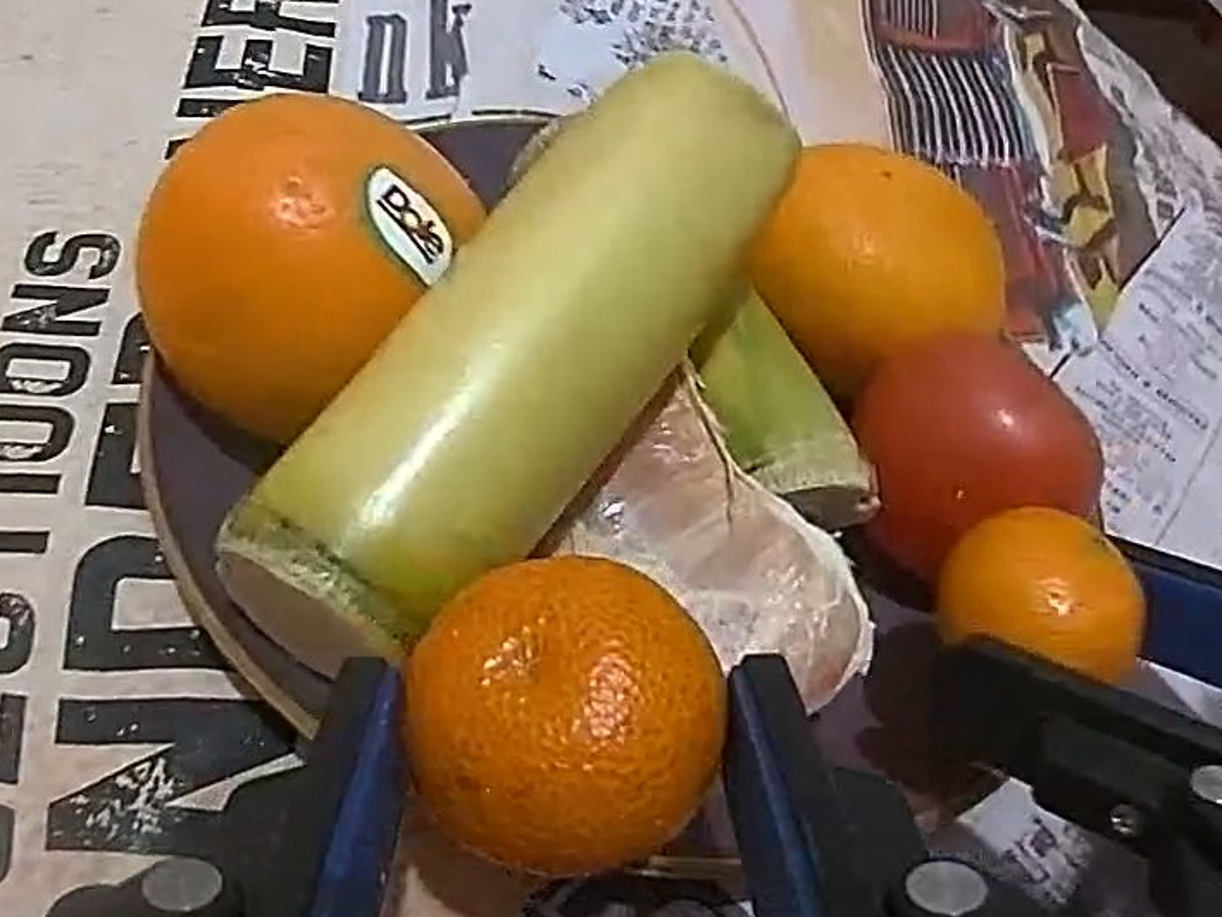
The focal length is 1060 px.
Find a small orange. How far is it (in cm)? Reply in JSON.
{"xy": [564, 693], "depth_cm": 10.7}
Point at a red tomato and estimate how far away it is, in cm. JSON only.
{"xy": [966, 430], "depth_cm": 17.9}
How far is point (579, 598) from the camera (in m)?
0.115
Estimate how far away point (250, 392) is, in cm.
16.7
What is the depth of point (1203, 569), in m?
0.150
